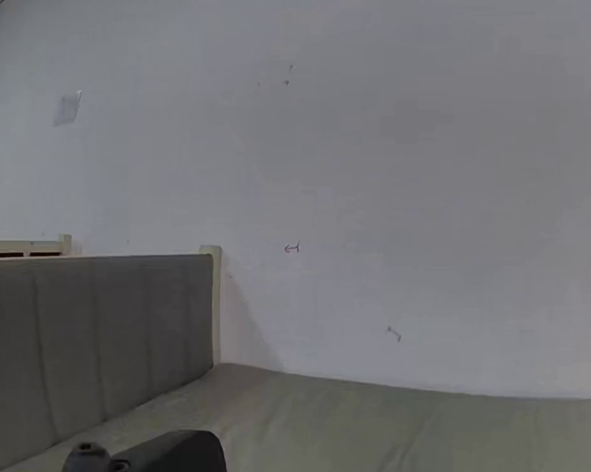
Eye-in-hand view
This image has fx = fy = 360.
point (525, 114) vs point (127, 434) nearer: Point (127, 434)
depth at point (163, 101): 136.1 cm
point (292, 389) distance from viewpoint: 95.9 cm
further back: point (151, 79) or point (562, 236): Point (151, 79)
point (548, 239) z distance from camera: 82.5 cm
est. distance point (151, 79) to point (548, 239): 158.1 cm
